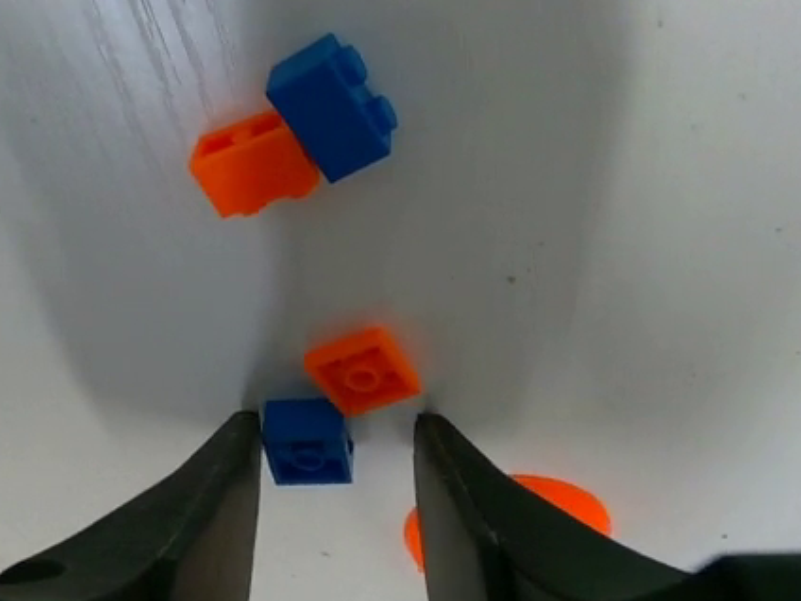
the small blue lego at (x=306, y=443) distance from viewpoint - 14 cm
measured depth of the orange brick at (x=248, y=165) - 10 cm
